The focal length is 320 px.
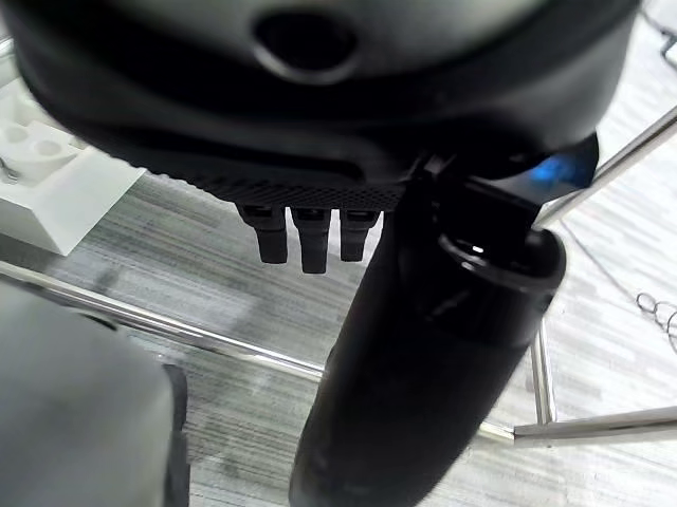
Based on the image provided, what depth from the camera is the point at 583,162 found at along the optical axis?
2.52 inches

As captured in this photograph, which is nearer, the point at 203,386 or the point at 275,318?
the point at 203,386

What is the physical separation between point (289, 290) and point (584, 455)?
2.455 feet

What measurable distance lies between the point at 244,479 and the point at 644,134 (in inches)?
36.34

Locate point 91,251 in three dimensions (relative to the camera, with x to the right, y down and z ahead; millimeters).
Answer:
(-490, -27, 608)

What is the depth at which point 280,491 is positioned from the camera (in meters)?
0.521

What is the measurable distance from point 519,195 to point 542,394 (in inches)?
25.23

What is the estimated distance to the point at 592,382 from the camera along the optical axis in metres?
0.811

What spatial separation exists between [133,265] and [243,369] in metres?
0.292

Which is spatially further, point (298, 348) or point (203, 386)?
point (298, 348)

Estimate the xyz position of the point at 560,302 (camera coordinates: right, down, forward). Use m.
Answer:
(0.585, 0.103, 0.907)

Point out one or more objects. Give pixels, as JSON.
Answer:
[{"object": "white box", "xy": [53, 170]}]

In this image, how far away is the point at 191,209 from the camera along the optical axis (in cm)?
72.0

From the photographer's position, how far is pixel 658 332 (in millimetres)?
970

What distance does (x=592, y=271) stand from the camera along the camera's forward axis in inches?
39.61

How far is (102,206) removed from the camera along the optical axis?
62.2cm

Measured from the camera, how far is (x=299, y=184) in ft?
0.219
